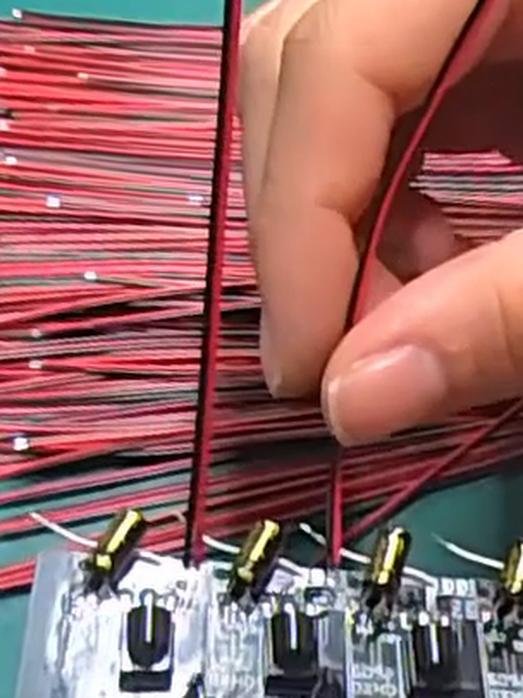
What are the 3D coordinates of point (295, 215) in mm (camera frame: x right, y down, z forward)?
(4, -16, 126)

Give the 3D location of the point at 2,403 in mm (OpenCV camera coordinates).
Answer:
(-47, 10, 197)

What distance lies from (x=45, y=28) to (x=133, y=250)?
80 mm

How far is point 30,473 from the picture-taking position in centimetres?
19.3

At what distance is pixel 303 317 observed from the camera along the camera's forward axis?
5.05 inches

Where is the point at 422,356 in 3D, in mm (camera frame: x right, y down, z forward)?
(19, 1, 124)

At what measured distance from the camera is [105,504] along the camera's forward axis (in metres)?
0.192

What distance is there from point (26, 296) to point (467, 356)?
106 millimetres

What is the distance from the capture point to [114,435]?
195 mm

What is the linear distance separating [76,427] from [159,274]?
0.034 metres

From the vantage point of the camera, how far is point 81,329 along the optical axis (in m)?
0.204

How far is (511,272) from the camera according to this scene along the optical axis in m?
0.122

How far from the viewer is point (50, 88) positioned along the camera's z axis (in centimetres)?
24.0

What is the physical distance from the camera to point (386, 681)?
121mm

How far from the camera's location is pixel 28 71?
9.67 inches
